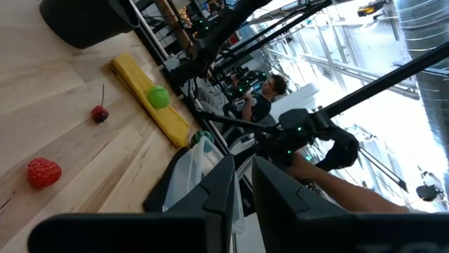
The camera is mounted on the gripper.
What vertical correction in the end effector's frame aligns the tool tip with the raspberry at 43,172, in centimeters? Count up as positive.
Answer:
-5.1
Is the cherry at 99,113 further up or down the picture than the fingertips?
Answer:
Up
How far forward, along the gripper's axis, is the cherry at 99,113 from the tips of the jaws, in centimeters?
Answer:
21.2
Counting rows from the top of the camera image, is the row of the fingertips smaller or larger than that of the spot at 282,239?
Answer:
Smaller
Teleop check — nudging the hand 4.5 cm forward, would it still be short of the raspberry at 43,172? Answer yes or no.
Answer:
Yes
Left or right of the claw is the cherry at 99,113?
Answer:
left
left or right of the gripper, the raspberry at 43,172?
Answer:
left
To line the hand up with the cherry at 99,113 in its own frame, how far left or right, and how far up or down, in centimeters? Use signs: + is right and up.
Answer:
[-19.0, -3.4]
